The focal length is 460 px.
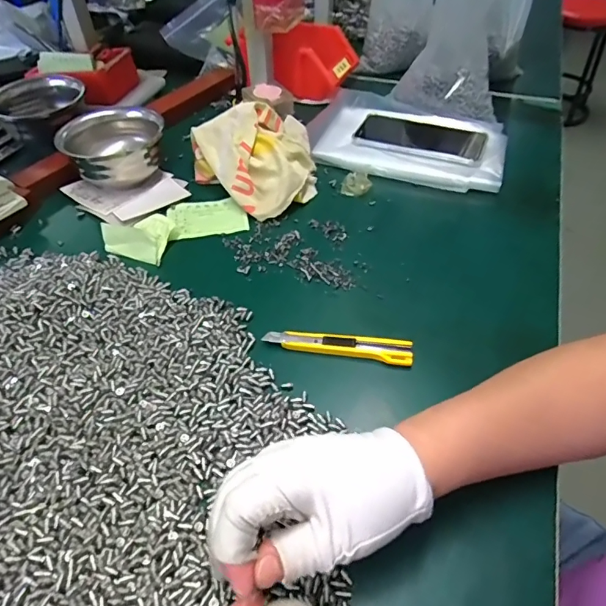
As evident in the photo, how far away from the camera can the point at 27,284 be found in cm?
43.9

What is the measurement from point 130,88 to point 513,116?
59.6cm

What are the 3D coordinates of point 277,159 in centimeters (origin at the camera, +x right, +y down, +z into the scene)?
(-3.0, -16.7, 53.5)

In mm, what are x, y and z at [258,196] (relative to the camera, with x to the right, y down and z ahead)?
(-52, -126, 541)

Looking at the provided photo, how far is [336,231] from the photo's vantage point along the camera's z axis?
0.516 metres

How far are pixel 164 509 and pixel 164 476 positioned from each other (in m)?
0.024

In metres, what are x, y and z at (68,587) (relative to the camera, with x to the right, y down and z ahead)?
(-0.142, 0.171, 0.276)

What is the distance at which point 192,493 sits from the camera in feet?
1.055

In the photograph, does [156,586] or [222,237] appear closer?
[156,586]

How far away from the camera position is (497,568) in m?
0.287

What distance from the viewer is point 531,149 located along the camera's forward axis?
607 millimetres

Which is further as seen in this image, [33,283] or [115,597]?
[33,283]

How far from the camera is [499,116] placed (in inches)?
26.25

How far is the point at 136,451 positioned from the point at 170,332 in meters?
0.112

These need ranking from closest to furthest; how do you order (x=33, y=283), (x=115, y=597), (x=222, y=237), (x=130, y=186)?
1. (x=115, y=597)
2. (x=33, y=283)
3. (x=222, y=237)
4. (x=130, y=186)

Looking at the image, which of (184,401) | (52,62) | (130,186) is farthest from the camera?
(52,62)

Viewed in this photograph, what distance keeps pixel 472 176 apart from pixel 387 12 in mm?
351

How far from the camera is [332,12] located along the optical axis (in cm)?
88.4

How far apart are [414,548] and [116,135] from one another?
22.31 inches

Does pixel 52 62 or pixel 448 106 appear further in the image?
pixel 52 62

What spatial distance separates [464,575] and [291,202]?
0.394 m

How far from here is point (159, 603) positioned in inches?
10.66

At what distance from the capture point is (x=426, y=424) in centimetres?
28.0
